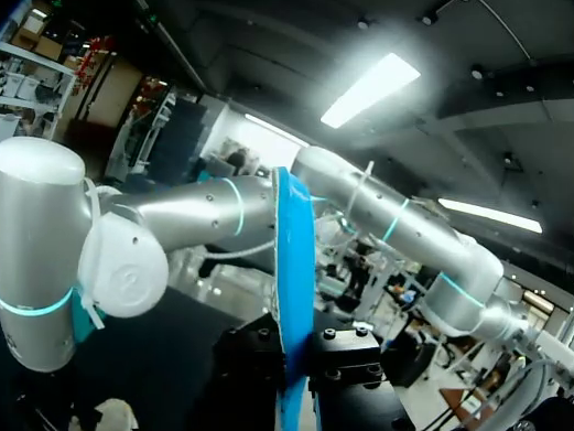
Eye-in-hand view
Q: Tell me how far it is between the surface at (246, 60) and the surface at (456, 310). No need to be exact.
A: 451cm
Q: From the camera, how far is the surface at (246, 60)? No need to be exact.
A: 351cm
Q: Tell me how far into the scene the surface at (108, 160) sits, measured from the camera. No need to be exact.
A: 318cm
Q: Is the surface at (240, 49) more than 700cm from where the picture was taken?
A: no
